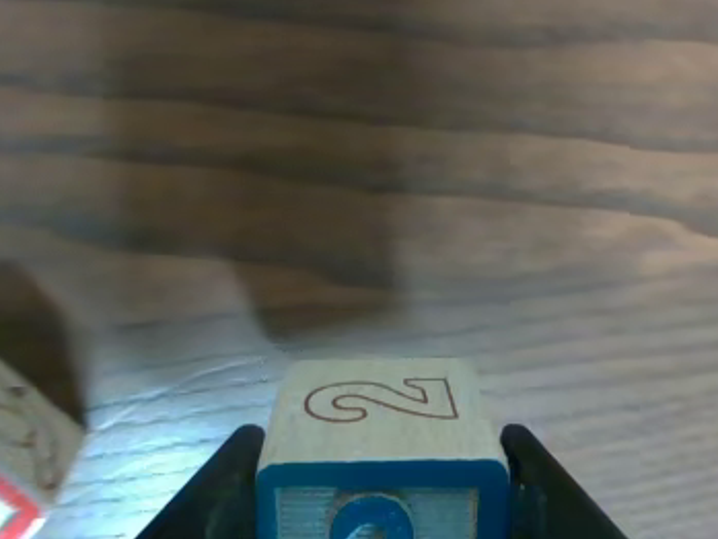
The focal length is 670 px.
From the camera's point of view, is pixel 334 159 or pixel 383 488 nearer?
pixel 383 488

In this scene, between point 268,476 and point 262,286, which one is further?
point 262,286

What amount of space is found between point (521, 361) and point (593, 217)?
0.036 m

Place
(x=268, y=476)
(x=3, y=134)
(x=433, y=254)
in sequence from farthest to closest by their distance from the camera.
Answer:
(x=433, y=254) → (x=3, y=134) → (x=268, y=476)

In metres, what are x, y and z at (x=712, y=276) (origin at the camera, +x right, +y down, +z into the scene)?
(0.085, 0.002, 0.158)

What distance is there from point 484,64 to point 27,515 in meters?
0.117

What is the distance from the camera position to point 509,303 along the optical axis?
0.484ft

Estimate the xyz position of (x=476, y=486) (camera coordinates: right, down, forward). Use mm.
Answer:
(14, 25, 79)

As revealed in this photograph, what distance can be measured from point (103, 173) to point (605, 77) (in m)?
0.108

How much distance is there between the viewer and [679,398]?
160 millimetres

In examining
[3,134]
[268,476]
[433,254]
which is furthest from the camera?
[433,254]

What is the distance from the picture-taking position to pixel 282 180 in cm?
13.4

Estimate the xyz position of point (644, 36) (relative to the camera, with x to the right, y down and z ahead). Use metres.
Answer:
(0.064, -0.053, 0.146)

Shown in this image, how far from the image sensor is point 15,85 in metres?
0.122

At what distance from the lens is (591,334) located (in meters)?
0.153

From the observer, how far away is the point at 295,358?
140mm

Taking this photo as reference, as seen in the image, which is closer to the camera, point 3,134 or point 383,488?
point 383,488

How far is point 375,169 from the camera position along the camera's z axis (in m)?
0.138

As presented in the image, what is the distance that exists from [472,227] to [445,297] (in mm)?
16

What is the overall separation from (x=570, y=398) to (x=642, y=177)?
0.174 feet

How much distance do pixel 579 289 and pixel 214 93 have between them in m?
0.090

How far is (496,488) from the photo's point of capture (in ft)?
0.259

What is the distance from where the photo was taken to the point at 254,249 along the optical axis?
135mm
